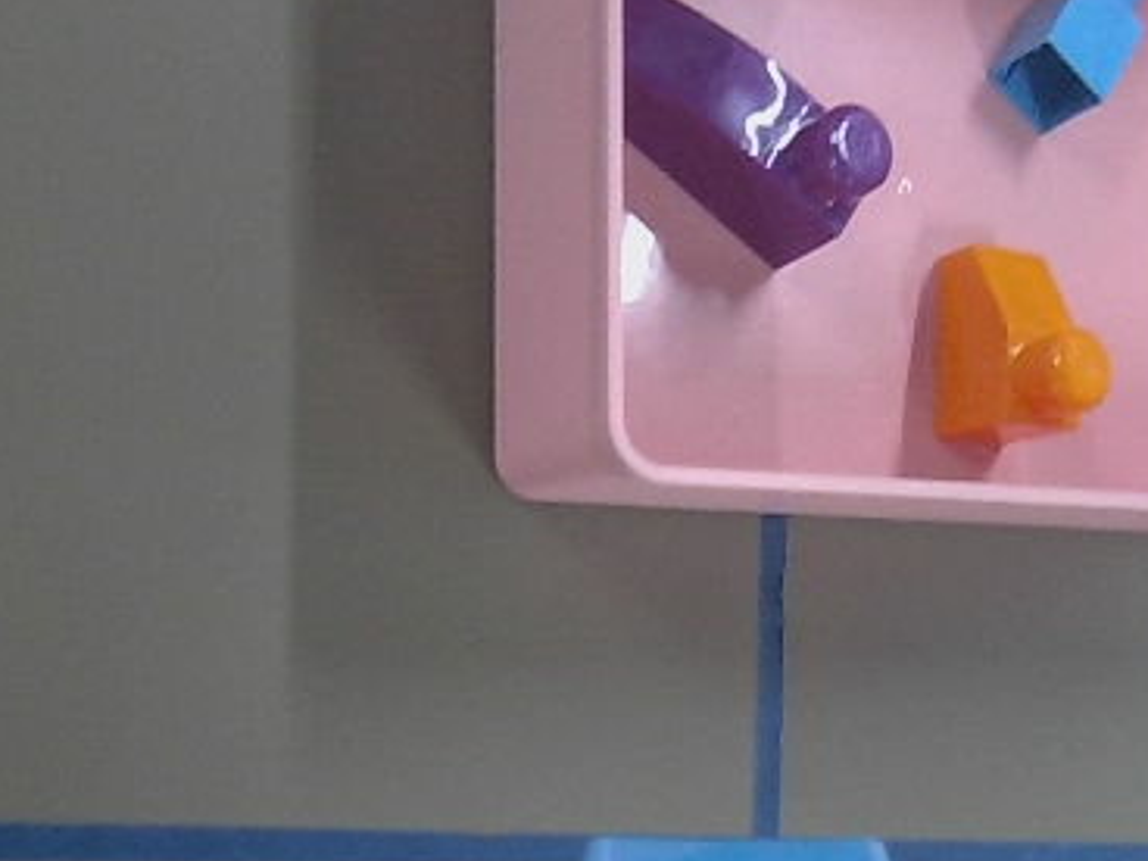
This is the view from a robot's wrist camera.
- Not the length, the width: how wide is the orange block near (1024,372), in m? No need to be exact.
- ~0.05 meters
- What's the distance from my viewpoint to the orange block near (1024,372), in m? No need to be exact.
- ~0.47 meters
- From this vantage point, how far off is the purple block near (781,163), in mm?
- ~434 millimeters
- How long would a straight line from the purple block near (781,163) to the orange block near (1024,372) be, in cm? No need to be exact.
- ~11 centimeters
